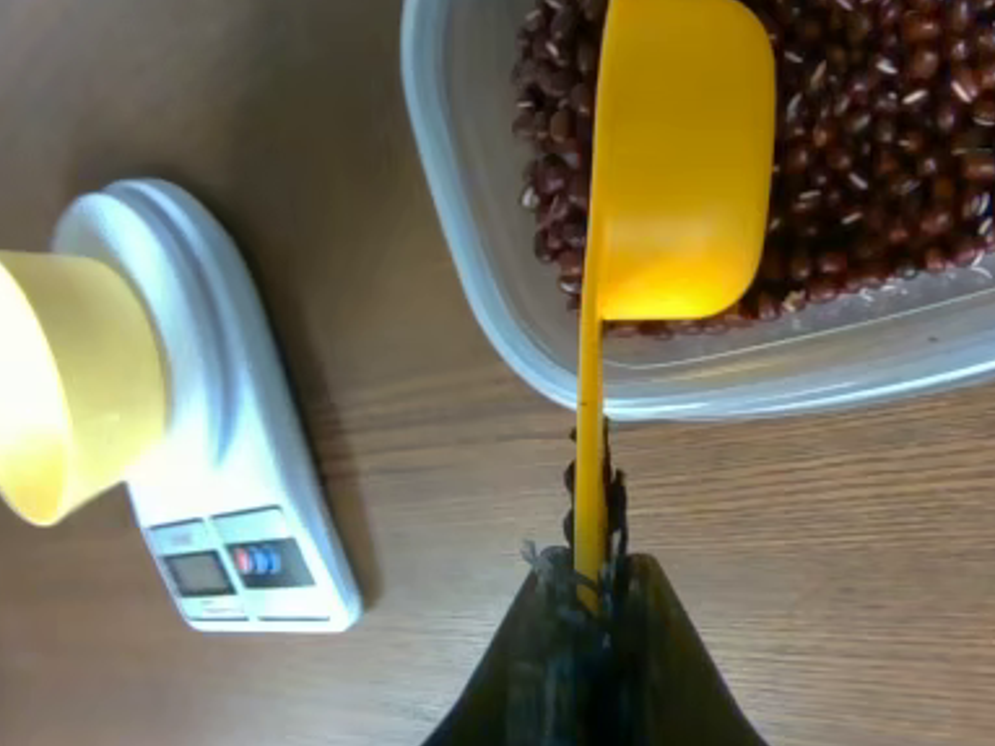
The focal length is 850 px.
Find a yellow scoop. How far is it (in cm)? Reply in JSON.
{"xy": [684, 84], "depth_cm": 14.6}
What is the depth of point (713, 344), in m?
0.174
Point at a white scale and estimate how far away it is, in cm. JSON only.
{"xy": [222, 487], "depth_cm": 38.0}
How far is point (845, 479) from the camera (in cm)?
22.5
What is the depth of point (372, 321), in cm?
33.2
